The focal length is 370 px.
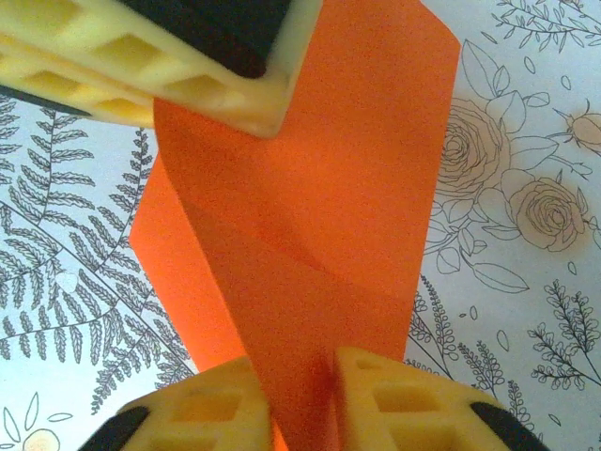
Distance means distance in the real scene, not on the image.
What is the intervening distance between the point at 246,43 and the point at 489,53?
0.453 ft

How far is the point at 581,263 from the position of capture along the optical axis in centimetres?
12.9

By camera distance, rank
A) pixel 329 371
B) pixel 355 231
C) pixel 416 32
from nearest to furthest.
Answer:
pixel 329 371
pixel 355 231
pixel 416 32

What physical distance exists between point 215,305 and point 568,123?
0.145 meters

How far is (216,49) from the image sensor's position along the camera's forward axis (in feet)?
0.124

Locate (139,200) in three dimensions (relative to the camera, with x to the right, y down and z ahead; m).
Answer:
(-0.055, -0.008, 0.122)

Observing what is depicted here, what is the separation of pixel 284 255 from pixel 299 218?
0.011 m

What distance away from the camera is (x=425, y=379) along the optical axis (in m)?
0.071

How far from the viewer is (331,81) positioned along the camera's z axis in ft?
0.358

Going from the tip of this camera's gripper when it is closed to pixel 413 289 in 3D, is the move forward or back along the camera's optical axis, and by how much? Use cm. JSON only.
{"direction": "forward", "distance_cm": 2.5}

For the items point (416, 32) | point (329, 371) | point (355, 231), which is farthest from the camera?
point (416, 32)

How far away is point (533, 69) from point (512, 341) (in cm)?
10.3

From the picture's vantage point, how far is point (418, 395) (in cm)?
7.0

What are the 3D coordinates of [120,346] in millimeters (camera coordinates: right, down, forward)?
(-57, 38, 114)

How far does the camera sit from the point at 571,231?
131mm

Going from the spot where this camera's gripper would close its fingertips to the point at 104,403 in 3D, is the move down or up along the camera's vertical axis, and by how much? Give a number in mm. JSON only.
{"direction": "down", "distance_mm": 19}

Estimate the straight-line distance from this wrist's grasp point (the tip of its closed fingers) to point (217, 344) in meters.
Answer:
0.031

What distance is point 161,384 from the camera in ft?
0.370

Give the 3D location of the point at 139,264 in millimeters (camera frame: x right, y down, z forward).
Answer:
(-53, 13, 119)

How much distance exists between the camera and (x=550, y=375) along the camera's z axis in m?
0.121

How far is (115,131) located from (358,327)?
0.340 ft

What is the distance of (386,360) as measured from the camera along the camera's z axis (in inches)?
3.17

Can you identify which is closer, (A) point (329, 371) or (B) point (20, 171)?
(A) point (329, 371)

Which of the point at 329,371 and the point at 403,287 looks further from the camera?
the point at 403,287

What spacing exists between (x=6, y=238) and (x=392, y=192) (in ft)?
0.412

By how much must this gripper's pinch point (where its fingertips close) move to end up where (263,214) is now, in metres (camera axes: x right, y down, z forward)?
(-0.011, -0.038, 0.001)

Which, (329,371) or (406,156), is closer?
(329,371)
